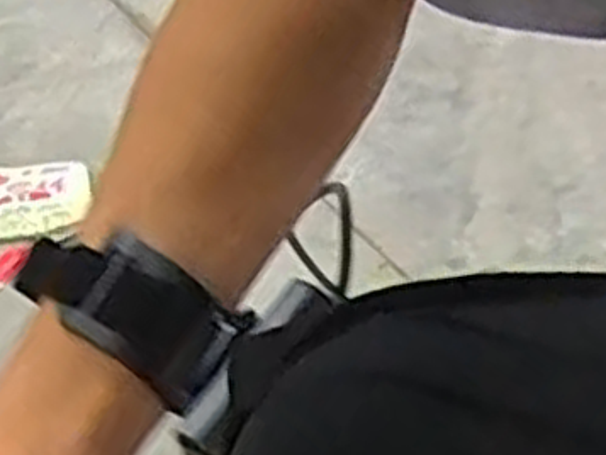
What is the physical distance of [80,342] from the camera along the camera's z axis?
37.8cm

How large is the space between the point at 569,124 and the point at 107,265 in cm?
63.9

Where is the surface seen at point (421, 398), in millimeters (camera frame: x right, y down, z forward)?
(29, 42, 297)

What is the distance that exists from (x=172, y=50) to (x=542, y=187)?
0.488 meters

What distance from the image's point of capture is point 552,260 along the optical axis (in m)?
0.751

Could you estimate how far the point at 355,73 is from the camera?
0.415 meters

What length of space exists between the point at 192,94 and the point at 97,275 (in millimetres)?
69

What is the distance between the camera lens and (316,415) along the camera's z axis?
30.4 centimetres

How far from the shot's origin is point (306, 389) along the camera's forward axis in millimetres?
310

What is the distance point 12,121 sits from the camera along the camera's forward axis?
0.996 m

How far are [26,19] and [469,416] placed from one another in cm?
99.6

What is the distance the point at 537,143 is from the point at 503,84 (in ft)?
0.370

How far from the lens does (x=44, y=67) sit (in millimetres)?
1086

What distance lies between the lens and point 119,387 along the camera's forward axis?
0.376 meters

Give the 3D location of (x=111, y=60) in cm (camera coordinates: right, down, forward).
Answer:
(-17.6, -15.4, 110.0)

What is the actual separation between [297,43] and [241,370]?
0.120 m

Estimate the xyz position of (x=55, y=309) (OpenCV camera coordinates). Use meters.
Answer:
(-0.079, 0.026, 0.380)

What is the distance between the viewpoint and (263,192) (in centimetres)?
39.9
